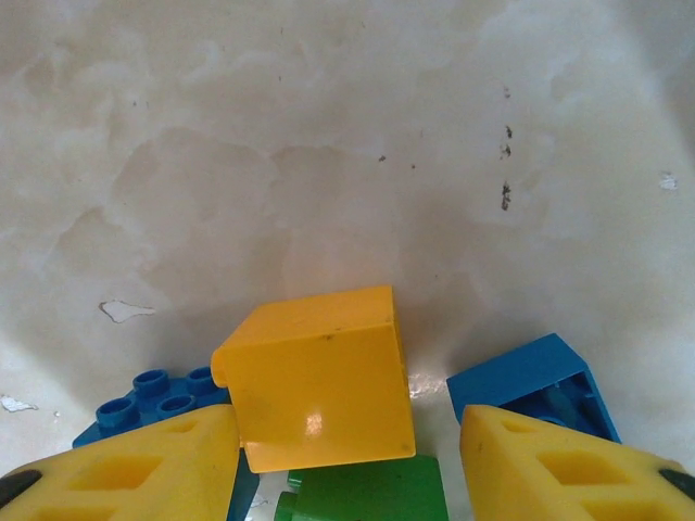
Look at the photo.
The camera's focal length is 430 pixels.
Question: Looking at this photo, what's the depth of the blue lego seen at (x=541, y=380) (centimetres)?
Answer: 9.8

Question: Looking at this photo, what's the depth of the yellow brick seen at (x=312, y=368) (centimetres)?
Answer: 9.0

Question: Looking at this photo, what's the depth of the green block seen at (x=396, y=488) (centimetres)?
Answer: 11.3

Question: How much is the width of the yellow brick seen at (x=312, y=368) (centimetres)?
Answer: 3.8

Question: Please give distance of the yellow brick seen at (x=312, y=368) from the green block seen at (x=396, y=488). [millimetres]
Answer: 49

